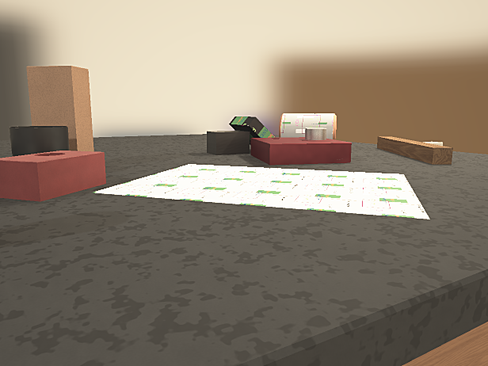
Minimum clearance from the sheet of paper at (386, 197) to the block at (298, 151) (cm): 3.0
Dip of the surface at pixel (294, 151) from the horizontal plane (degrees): 90
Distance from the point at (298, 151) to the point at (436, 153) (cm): 20.6
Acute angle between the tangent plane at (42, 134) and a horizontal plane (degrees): 90
